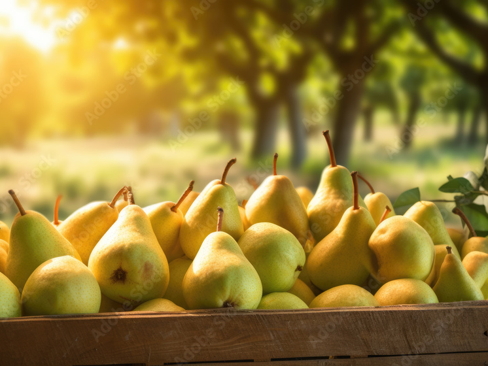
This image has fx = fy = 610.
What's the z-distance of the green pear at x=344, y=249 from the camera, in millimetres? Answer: Its depth is about 611 millimetres.
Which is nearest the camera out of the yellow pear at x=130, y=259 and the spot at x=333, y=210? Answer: The yellow pear at x=130, y=259 is closest.
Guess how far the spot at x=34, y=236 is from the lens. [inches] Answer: It's roughly 23.6 inches from the lens.
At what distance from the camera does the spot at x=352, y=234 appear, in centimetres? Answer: Its depth is about 61.4 centimetres.
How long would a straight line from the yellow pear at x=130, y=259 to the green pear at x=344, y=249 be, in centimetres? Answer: About 21.9 centimetres apart.
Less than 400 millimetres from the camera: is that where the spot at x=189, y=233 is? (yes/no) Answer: no
